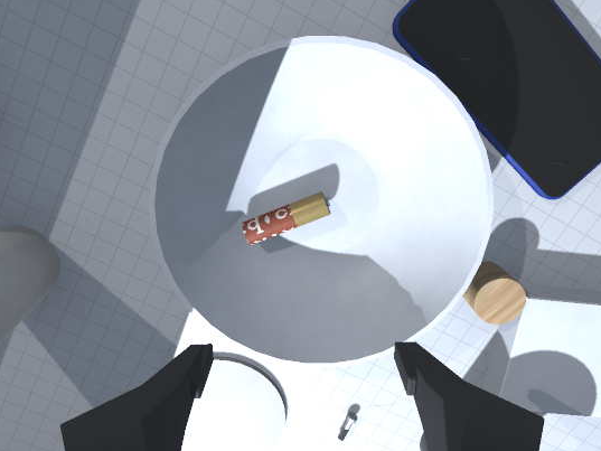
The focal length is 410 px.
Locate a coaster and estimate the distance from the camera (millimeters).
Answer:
(234,414), 291 millimeters

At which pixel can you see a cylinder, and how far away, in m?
(495,294), 0.239 m

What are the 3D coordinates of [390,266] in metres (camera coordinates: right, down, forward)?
(0.054, 0.025, 0.246)

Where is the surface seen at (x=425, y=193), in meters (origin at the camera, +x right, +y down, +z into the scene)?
(0.071, -0.018, 0.231)

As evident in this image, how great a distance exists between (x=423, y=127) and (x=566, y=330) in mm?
157

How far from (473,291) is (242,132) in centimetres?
16.3

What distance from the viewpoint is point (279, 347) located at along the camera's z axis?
232 mm

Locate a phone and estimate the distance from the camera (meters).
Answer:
(517, 67), 0.218 meters

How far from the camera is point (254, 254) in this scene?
250mm

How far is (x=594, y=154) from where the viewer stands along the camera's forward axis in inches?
9.12

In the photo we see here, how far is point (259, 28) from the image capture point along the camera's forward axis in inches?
8.66

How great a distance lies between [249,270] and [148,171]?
0.273 ft

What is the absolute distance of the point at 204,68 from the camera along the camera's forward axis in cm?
22.6

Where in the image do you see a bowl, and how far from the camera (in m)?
(371, 178), 0.240 m

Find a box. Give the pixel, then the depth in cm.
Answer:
[572, 351], 25.5 cm

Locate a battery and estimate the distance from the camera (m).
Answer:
(285,218), 0.232 m

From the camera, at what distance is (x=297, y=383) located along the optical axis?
288mm

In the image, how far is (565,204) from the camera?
9.80 inches

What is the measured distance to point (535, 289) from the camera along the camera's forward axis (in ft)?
0.844
